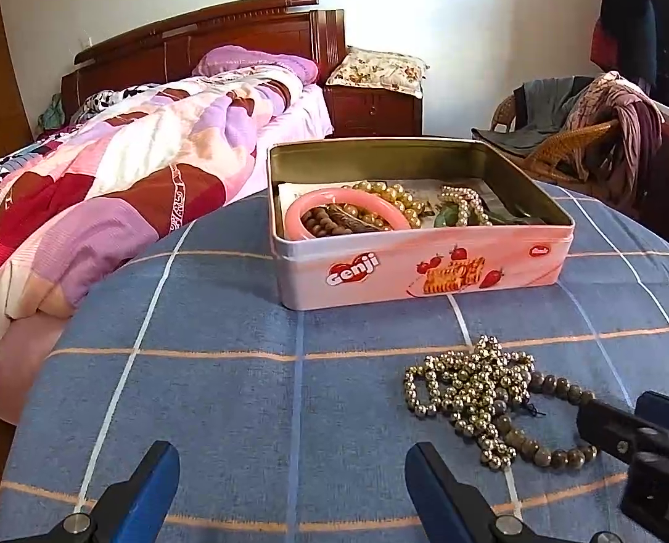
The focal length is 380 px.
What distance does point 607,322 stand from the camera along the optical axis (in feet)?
0.669

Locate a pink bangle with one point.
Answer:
(343, 212)

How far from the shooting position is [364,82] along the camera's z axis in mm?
1892

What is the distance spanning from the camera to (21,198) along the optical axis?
1.921ft

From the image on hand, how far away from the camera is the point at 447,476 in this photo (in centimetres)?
8.5

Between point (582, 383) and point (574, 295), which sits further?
point (574, 295)

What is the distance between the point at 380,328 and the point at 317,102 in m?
1.876

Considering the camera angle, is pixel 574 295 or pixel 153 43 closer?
pixel 574 295

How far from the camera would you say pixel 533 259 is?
22.1cm

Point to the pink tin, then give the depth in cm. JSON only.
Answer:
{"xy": [417, 268], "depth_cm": 21.3}

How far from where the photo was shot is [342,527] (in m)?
0.116

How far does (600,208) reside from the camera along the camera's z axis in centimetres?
32.6

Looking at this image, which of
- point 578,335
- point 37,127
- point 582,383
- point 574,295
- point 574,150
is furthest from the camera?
point 37,127

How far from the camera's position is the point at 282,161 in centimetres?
31.3

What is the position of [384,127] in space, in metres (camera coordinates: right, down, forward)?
(0.292, -0.819, 2.030)

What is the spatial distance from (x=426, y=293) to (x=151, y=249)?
19.8cm

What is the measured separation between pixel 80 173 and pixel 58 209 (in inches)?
3.70

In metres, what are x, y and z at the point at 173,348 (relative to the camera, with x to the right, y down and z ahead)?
(-0.086, 0.039, 0.187)

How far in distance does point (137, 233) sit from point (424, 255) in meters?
0.431
